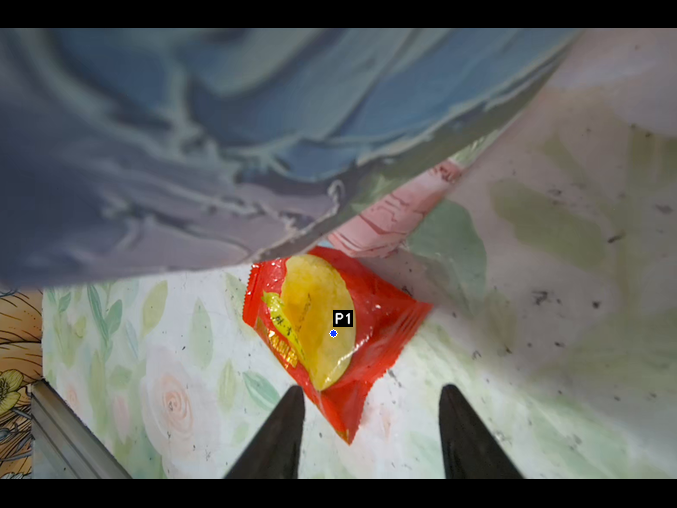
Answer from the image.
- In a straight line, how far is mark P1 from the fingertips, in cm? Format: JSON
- {"estimate_cm": 3.9}
